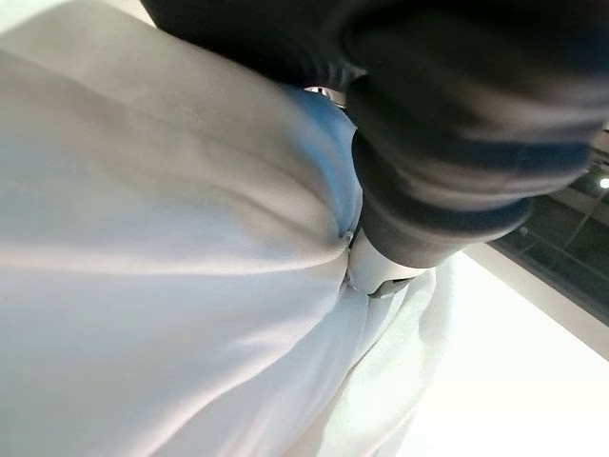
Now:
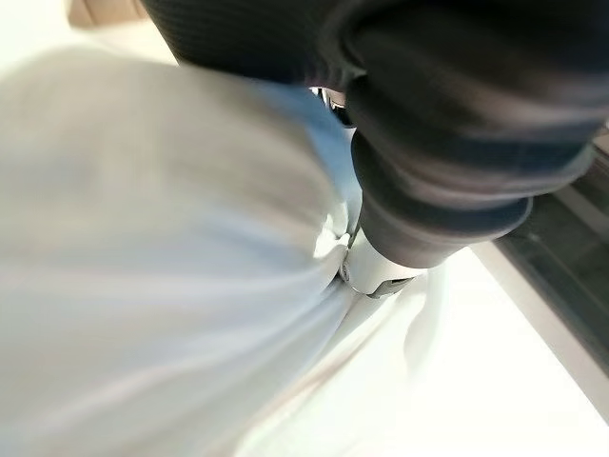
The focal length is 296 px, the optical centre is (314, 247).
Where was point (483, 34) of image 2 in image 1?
on the gripper
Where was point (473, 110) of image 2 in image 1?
on the gripper
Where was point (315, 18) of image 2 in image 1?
on the gripper
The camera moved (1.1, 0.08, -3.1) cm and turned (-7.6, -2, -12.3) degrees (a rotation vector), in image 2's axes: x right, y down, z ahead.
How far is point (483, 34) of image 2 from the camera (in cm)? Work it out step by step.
In image 1: it moves with the camera, so can't triangulate
Depth: about 7.7 cm
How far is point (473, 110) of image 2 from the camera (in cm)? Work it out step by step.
In image 1: it moves with the camera, so can't triangulate
Depth: about 8.0 cm
